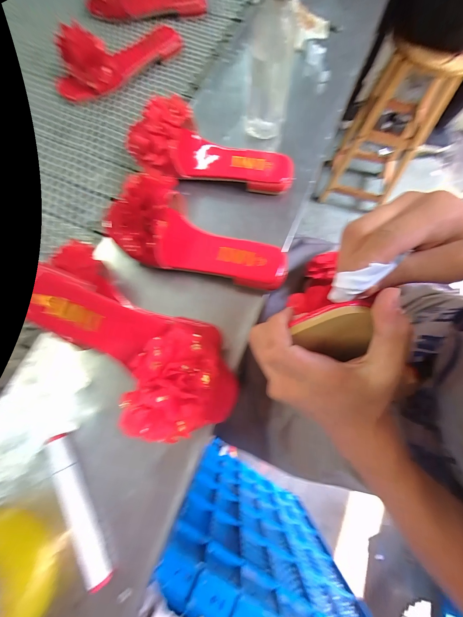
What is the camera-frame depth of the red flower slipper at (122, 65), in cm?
47.1
